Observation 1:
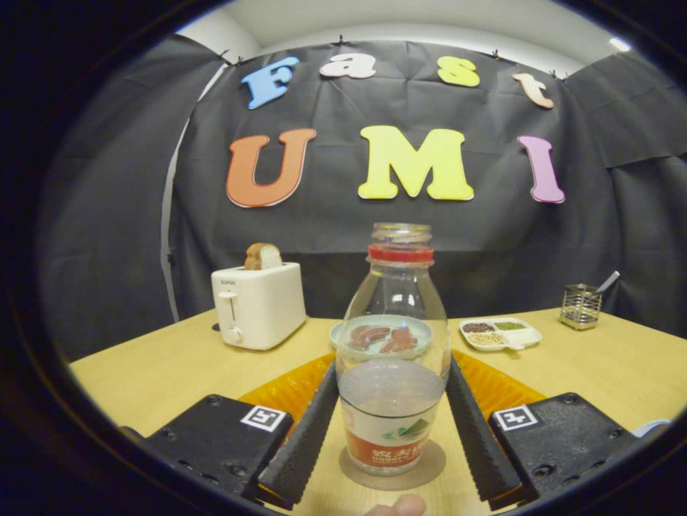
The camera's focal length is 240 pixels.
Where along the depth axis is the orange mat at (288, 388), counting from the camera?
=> I'd estimate 10.5 centimeters.
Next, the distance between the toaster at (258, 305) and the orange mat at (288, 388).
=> Approximately 30.9 centimeters.
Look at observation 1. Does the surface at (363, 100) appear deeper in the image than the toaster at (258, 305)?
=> yes
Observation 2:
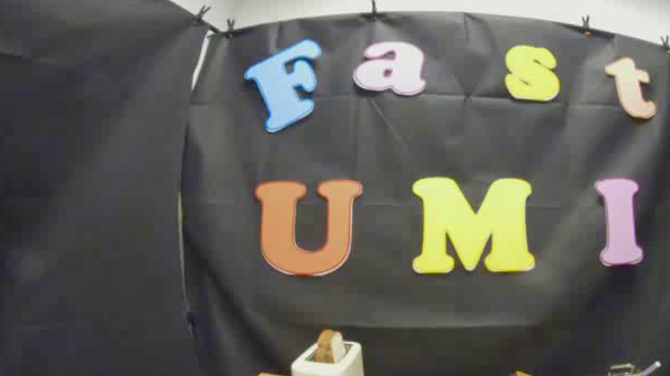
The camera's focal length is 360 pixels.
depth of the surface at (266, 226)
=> Somewhere near 107.9 centimeters.
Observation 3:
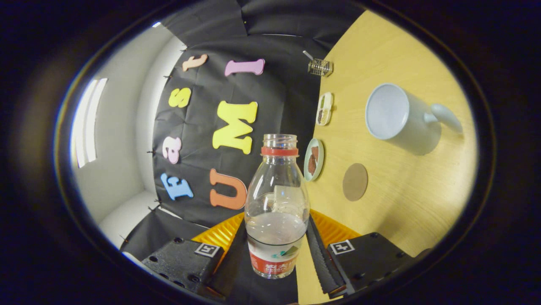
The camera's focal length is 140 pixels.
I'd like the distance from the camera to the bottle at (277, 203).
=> 9.9 centimeters or so.
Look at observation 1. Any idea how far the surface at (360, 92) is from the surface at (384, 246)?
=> roughly 90.2 centimeters
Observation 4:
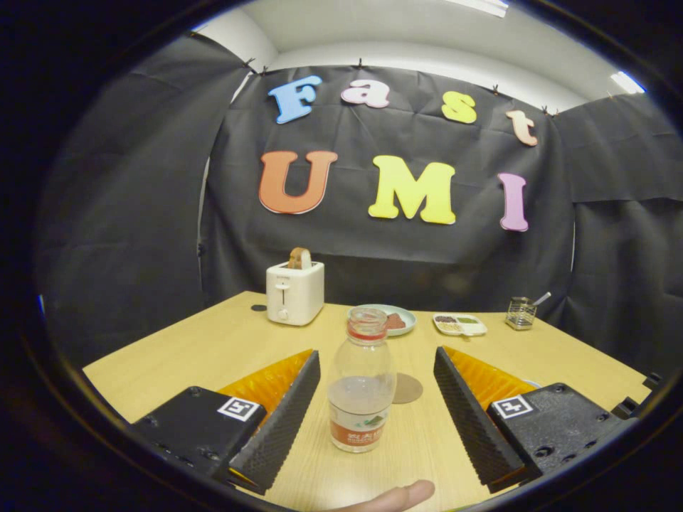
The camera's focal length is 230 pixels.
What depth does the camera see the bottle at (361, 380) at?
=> I'd estimate 14.7 centimeters.
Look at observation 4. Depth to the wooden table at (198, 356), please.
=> Its depth is about 34.4 centimeters.
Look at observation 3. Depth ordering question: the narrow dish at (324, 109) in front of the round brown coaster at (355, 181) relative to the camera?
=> no
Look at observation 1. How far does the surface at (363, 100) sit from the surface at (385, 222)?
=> Roughly 53.1 centimeters.
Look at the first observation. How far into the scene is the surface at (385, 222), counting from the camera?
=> Its depth is about 65.2 centimeters.
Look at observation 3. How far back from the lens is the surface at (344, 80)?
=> 34.3 centimeters or so.
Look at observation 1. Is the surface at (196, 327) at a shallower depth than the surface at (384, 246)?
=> no
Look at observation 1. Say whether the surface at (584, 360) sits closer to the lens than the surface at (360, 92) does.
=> yes
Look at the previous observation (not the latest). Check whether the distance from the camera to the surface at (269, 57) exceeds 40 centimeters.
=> yes
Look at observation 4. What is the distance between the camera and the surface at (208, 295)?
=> The camera is 91.3 centimeters from the surface at (208, 295).
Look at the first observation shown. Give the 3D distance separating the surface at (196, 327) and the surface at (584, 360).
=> Best guess: 78.6 centimeters.
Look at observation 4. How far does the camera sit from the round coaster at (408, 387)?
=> Roughly 30.2 centimeters.
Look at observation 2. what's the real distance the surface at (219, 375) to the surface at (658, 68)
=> I get 205.2 centimeters.
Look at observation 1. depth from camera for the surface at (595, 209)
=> Close to 53.6 centimeters.
